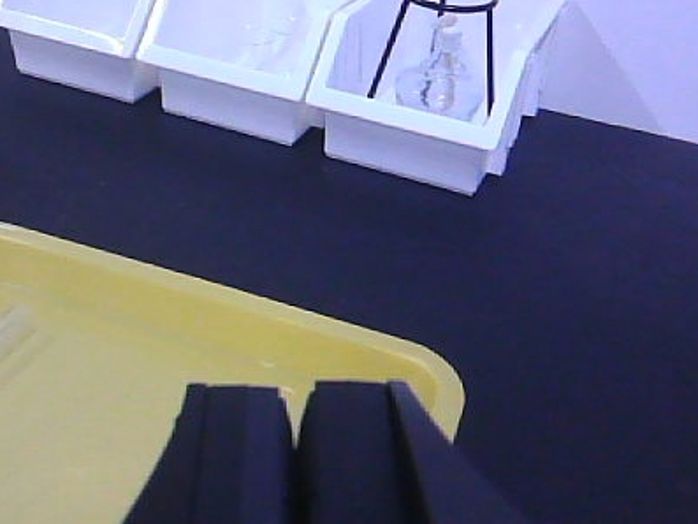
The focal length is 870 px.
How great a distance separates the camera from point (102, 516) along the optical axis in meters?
0.401

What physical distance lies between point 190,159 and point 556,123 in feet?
1.153

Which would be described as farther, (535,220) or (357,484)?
(535,220)

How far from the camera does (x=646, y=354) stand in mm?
552

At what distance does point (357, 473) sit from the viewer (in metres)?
0.100

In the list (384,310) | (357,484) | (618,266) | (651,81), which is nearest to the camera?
(357,484)

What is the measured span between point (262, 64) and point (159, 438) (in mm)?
508

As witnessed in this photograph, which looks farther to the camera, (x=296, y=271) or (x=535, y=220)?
(x=535, y=220)

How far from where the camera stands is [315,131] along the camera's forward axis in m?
0.757

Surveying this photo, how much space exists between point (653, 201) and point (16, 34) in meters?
0.573

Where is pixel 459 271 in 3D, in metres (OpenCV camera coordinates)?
(0.076, 0.006, 0.605)

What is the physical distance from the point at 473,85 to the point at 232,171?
21.7 centimetres

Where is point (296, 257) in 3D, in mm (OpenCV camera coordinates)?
(-36, -3, 597)

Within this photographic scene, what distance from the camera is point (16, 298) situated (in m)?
0.522

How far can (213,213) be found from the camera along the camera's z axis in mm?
633

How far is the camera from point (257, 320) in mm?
489

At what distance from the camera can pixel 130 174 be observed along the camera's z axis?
66.9 cm

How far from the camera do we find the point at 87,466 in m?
0.424

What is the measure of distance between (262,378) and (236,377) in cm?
1.5

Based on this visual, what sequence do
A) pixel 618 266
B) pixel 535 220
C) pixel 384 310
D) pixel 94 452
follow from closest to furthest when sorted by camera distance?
pixel 94 452
pixel 384 310
pixel 618 266
pixel 535 220

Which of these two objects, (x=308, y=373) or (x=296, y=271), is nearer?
(x=308, y=373)

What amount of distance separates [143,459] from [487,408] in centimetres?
19.0

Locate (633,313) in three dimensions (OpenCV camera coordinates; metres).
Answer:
(0.184, 0.033, 0.586)
